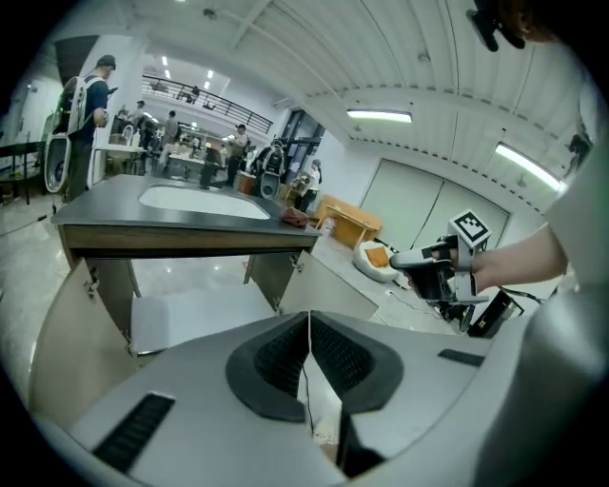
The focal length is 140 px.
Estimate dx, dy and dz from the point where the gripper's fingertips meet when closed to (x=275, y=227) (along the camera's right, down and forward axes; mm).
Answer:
(-109, -95, 340)

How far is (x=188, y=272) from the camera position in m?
0.972

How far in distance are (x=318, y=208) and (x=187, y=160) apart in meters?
3.533

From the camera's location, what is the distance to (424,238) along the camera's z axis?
2.803 metres

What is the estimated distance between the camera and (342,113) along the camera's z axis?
8.661 ft

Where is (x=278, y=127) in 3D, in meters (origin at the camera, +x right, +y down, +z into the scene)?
(-1.425, -5.554, 5.927)

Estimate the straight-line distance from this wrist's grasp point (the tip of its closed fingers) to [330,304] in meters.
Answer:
0.470

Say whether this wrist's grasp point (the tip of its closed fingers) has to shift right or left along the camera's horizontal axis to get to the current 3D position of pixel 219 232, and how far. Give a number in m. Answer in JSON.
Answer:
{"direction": "left", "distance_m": 0.226}

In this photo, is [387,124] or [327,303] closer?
[327,303]

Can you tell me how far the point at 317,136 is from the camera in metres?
5.010

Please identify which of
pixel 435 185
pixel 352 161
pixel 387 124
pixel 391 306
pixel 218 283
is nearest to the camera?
pixel 218 283

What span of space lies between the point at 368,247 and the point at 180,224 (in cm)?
283.3

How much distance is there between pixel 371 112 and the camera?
178.5 centimetres

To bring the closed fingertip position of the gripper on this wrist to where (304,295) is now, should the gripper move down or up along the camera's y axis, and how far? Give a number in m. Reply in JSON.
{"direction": "down", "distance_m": 0.188}

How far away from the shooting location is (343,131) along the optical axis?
3531 millimetres

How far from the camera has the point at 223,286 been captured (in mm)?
1029

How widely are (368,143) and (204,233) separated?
15.585ft

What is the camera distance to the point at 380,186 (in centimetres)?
350.2

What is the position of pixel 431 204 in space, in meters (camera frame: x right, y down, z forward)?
(2.887, -0.863, 2.691)

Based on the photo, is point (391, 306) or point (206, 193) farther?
point (391, 306)

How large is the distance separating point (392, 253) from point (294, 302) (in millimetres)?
2789

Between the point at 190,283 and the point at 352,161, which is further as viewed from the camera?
the point at 352,161

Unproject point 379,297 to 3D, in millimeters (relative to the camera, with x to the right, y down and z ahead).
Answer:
(1033, 813, 1876)

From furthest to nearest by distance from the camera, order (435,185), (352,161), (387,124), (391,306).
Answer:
(352,161), (435,185), (387,124), (391,306)

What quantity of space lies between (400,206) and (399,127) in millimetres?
1820

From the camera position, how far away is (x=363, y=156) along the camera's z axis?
3.691 m

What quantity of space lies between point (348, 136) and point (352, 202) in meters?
2.080
